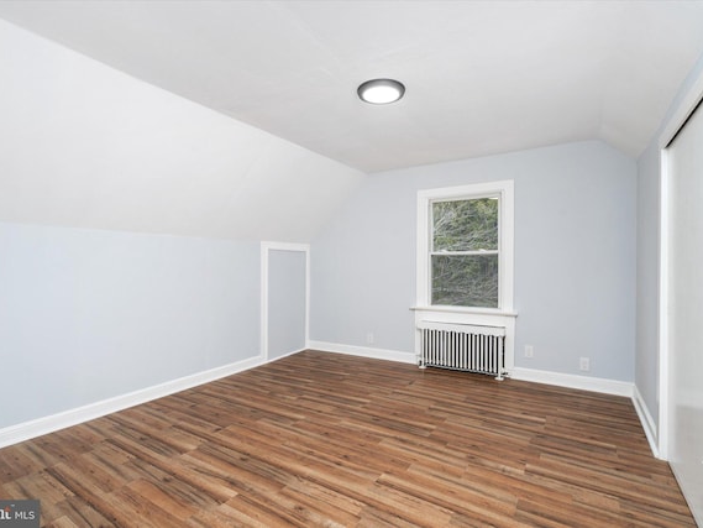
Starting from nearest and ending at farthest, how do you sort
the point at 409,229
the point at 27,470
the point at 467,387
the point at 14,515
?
the point at 14,515 < the point at 27,470 < the point at 467,387 < the point at 409,229

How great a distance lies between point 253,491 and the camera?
6.89 ft

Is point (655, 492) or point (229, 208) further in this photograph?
point (229, 208)

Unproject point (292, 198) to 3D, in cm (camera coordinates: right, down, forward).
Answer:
(-71, -79, 448)

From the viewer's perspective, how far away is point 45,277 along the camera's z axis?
281 cm

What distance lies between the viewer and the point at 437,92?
2646 mm

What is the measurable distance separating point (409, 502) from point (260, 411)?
167 centimetres

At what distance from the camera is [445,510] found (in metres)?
1.93

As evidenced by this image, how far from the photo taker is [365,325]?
16.7 ft

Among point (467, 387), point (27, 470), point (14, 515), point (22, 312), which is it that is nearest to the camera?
point (14, 515)

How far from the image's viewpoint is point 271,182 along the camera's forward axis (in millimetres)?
4023

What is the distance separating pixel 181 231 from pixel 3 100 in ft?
5.90

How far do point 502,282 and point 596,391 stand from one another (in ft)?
4.51

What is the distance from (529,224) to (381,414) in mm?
2557

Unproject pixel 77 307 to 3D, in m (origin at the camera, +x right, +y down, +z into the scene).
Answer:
(-2.21, 0.35, 3.00)

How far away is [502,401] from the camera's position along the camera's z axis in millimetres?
3445

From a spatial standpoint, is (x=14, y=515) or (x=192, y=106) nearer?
(x=14, y=515)

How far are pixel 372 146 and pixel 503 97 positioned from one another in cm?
146

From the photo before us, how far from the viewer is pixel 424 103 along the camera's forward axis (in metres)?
2.83

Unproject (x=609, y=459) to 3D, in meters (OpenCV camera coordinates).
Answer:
(1.67, 1.27, 2.43)

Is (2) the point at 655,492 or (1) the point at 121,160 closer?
(2) the point at 655,492

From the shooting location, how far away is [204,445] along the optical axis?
103 inches

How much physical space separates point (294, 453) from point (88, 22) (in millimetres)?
2721
